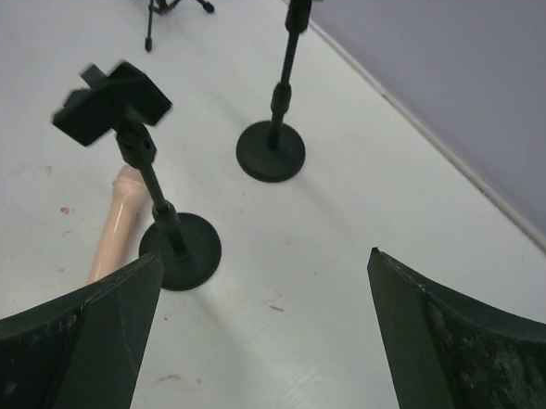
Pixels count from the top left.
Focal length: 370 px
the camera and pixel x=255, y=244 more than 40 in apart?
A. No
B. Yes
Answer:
A
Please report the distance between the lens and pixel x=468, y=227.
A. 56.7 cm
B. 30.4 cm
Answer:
A
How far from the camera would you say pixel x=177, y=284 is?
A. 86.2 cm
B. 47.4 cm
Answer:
B
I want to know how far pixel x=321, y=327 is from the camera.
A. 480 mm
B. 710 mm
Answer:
A
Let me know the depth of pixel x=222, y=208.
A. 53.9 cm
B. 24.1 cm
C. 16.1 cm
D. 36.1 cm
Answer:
A
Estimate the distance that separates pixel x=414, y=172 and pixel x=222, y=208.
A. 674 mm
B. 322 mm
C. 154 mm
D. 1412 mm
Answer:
B
